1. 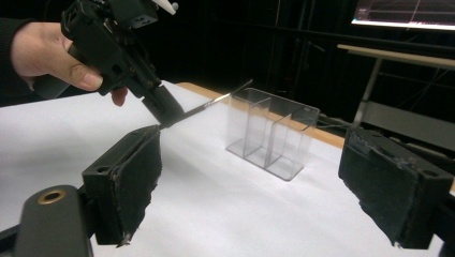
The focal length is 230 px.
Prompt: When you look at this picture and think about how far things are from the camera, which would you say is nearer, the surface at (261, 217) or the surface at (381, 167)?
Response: The nearer one is the surface at (381, 167).

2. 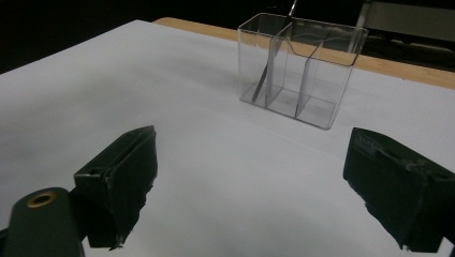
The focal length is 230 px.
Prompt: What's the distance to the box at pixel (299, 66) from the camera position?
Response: The depth is 9.7 inches.

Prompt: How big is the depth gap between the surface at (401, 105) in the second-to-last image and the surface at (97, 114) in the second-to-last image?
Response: Around 46.1 inches, I think.

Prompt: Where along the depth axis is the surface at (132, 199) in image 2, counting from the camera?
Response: I'd estimate 2.8 inches.

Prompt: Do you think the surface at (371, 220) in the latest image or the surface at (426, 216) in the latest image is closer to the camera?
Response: That would be the surface at (426, 216) in the latest image.

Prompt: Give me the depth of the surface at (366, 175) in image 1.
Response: 3.2 inches.

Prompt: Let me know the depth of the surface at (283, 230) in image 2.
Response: 7.7 inches from the camera.

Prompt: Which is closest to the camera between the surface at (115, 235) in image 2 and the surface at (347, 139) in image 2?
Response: The closer one is the surface at (115, 235) in image 2.

